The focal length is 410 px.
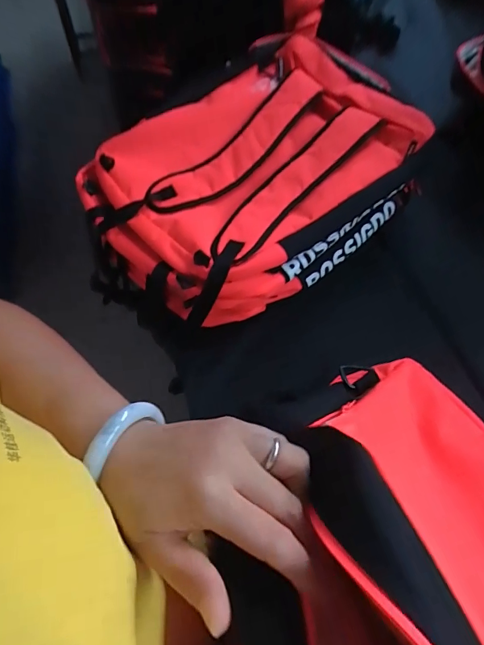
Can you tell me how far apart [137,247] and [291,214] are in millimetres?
242

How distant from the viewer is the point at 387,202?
0.681 meters

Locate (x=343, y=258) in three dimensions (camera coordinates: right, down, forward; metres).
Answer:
(0.165, -0.105, 0.670)

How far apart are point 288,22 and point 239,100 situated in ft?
1.085

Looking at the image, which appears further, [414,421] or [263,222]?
[263,222]

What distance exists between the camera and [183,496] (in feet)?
0.702

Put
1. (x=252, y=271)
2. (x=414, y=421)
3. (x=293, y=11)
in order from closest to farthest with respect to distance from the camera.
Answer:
(x=414, y=421) < (x=252, y=271) < (x=293, y=11)

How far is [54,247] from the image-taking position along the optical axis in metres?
0.823

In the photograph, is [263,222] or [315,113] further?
[315,113]

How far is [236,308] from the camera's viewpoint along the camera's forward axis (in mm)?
626

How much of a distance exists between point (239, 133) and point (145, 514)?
26.22 inches

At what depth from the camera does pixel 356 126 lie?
0.690 m

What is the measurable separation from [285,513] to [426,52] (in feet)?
4.651

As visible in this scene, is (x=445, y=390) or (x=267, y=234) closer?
(x=445, y=390)

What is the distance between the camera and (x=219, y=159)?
2.292 ft

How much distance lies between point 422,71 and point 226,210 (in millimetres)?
974

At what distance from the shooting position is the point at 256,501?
0.709ft

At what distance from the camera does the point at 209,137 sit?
65.9cm

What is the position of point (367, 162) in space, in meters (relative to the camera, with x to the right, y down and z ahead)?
(0.203, -0.259, 0.663)

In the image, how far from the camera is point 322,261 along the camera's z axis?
64.3 cm

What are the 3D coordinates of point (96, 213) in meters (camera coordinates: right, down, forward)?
(-0.234, -0.175, 0.659)

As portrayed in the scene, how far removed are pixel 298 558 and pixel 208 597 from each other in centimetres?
4.9

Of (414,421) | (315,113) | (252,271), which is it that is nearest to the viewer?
(414,421)
